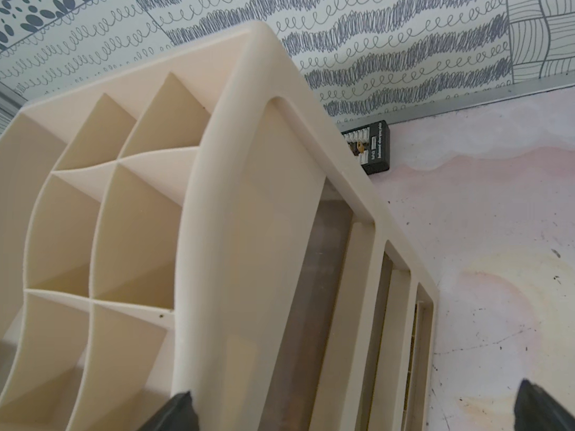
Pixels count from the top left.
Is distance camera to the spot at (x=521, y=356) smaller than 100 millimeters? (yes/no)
No
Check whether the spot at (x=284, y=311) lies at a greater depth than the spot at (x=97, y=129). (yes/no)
No
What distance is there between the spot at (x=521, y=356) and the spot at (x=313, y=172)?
245 millimeters
